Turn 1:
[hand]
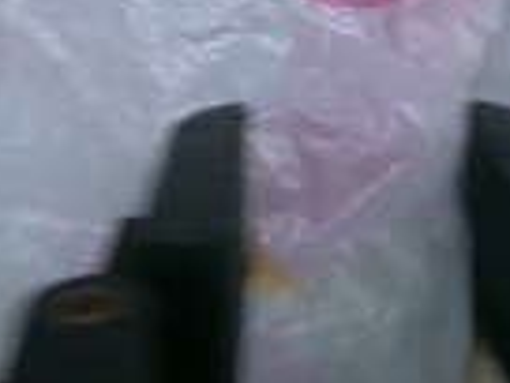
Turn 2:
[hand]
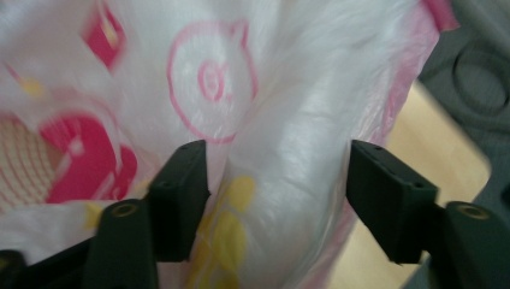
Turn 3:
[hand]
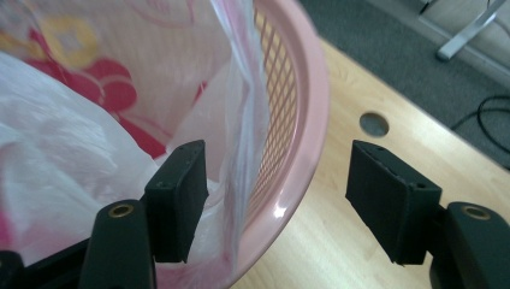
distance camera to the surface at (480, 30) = 1.406 meters
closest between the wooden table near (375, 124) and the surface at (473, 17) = The wooden table near (375, 124)
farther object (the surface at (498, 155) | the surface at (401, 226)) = The surface at (498, 155)
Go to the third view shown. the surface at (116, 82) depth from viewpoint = 0.263 meters
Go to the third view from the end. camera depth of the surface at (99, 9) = 0.101 meters
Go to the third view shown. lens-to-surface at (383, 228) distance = 0.080 meters
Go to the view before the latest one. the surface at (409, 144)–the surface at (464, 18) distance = 1.285 meters
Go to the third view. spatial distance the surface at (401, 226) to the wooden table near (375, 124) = 0.403 meters
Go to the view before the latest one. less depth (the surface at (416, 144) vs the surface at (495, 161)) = The surface at (416, 144)
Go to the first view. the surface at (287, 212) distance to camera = 0.093 meters
